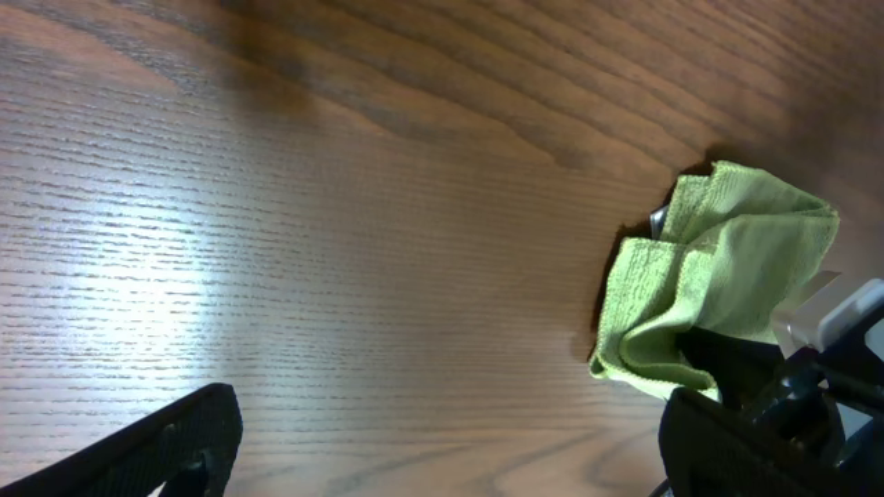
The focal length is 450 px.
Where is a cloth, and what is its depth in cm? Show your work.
Pixel: (707, 278)
Edge pixels: (651, 394), (762, 172)
Size in the image = sqrt((762 - 651)^2 + (394 - 172)^2) = 248 px
Physical size: about 14.5 cm
Depth = focal length * physical size / size in the image = 450 * 14.5 / 248 = 26.3 cm
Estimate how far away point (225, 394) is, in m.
0.091
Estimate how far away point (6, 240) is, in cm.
15.2
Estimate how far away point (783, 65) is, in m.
0.249
